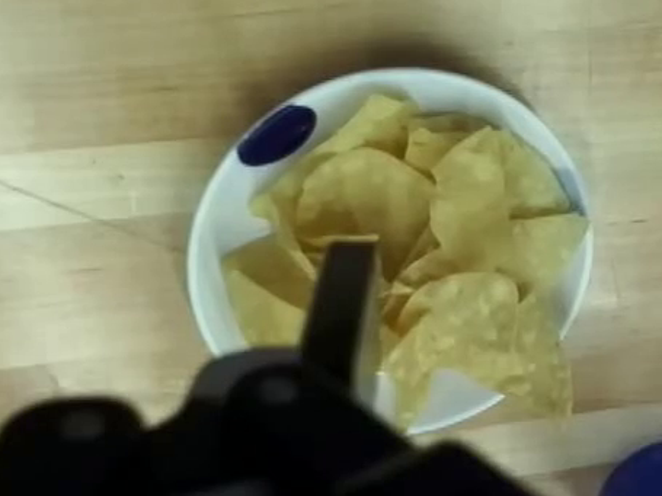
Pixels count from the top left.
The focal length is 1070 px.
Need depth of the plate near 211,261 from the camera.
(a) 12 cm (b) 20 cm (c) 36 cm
c
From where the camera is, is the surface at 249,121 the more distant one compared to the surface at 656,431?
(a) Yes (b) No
b
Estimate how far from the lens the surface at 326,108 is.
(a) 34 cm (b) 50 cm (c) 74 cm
a
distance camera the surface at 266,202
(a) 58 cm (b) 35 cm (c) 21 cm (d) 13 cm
b
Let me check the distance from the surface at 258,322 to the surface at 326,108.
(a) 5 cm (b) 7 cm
b
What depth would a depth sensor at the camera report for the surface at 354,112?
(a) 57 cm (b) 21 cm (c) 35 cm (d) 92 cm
c
